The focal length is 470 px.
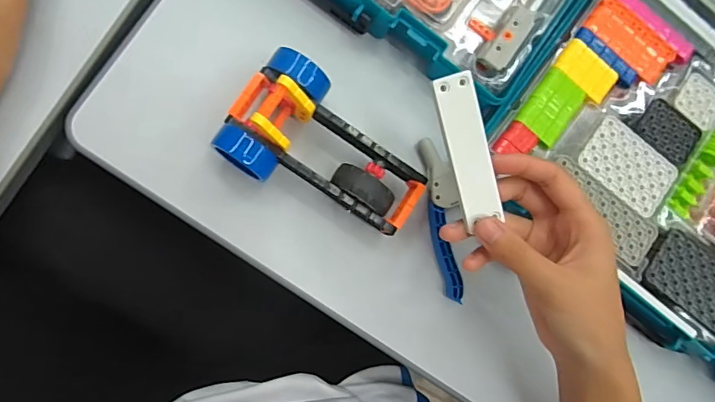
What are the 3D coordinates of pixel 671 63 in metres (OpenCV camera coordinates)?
(0.254, -0.112, 0.399)

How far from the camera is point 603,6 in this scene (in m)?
0.388

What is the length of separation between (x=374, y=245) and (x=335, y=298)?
0.053 meters

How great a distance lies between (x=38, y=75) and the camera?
1.126ft

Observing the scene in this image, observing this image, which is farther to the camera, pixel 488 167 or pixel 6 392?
pixel 6 392

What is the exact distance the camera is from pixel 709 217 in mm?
395

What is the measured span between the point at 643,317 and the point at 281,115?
336mm

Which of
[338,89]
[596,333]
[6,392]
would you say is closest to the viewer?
[596,333]

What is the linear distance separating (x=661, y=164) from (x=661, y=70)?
0.252 ft

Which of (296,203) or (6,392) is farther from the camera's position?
(6,392)

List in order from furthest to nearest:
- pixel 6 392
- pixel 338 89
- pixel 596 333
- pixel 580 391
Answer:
pixel 6 392
pixel 338 89
pixel 580 391
pixel 596 333

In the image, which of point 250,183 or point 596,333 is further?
point 250,183

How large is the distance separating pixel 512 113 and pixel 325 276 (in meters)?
0.194

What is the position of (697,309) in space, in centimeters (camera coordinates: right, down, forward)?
(26.8, 8.6, 38.7)

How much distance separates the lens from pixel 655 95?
40.0 cm

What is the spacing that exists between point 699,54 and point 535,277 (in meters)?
0.262

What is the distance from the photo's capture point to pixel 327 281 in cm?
37.5

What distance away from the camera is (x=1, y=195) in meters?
0.335

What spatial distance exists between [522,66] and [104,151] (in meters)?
0.334

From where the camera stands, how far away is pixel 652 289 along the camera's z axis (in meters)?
0.381

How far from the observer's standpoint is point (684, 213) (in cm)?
39.1

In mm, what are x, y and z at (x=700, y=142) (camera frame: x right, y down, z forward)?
(275, -47, 396)

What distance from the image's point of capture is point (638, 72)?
0.389 m
